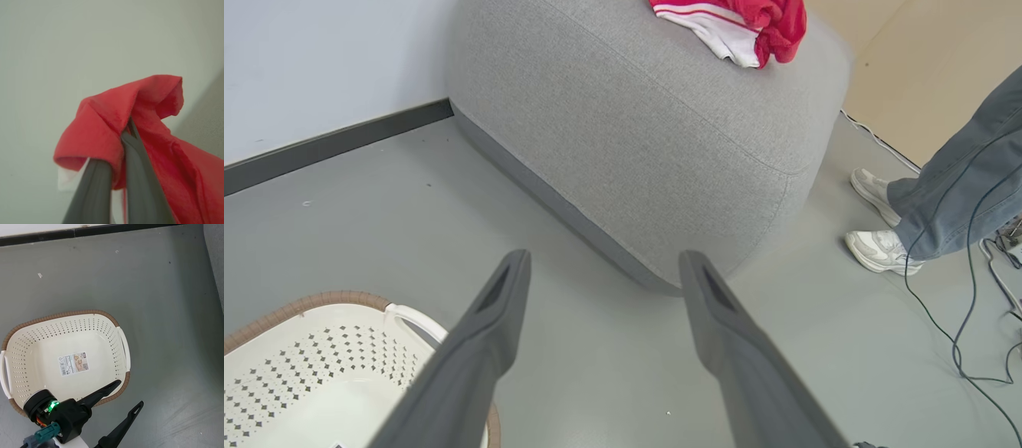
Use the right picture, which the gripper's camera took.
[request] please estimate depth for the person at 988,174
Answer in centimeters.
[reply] 82.9 cm or so.
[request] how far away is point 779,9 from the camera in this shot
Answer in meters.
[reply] The depth is 0.398 m.
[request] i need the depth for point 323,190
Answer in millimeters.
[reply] Depth: 507 mm.
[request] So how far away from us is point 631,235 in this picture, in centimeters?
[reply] The camera is 52.6 cm from point 631,235.
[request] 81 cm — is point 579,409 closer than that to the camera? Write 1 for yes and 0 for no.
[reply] 1
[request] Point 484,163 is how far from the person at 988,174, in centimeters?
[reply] Looks like 108.6 cm.
